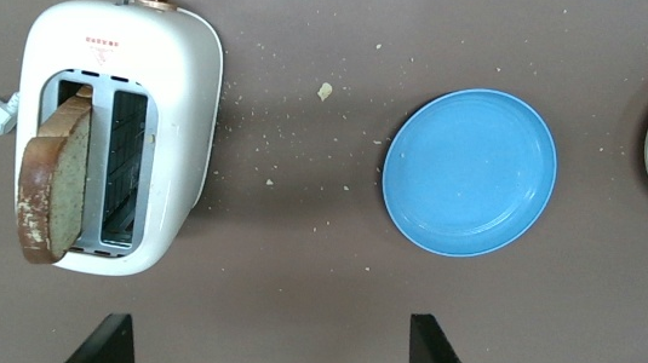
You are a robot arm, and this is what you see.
(1) How far away is the toaster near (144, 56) from the hand's fingertips in inches?
Solution: 9.6 in.
(2) fingertips—the blue plate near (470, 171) distance in inches?
Solution: 17.1 in.
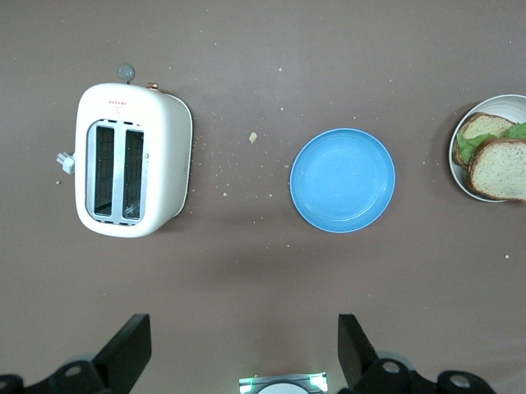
(3) How far away is the toaster from the hand's fingertips in inches?
Solution: 14.9 in.
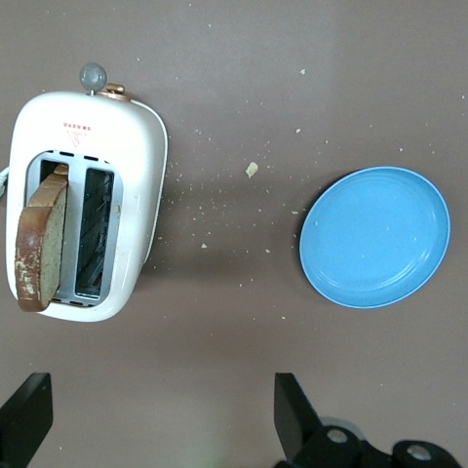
(4) How far away is the toaster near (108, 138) from the hand's fingertips in inches?
Solution: 9.0 in.
